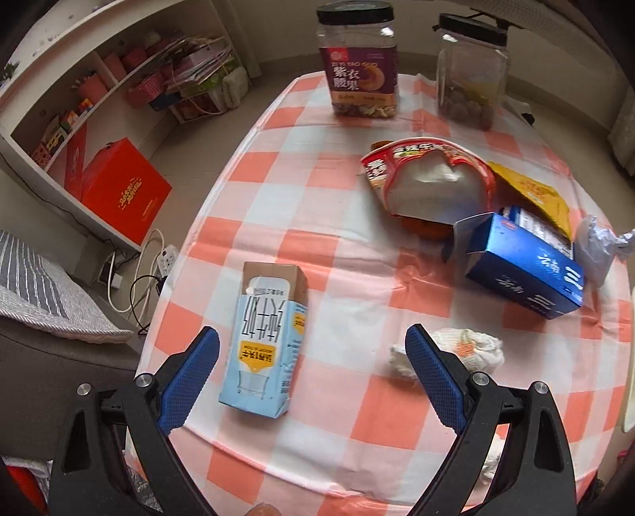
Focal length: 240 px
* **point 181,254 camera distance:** 268 millimeters
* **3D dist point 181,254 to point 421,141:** 296 millimeters
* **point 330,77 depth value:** 248 millimeters
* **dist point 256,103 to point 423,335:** 1140 millimeters
